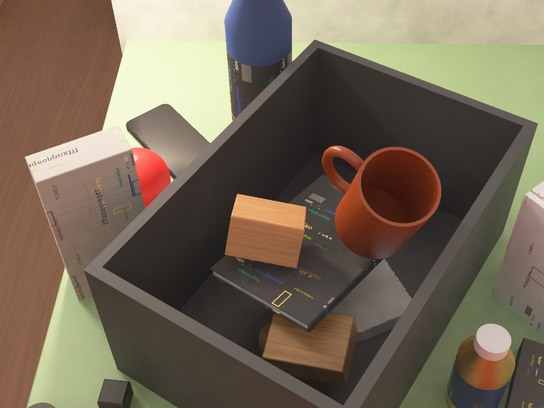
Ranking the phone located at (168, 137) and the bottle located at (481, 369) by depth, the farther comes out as the phone.
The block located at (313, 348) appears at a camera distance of seventy-one centimetres.
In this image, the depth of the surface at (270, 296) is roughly seventy-one centimetres.
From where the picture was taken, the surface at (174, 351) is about sixty-seven centimetres away.
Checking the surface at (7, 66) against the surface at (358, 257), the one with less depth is the surface at (358, 257).
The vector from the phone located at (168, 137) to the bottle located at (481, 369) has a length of fifty-one centimetres.
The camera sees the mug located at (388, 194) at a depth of seventy-six centimetres.
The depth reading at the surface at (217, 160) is seventy-seven centimetres.
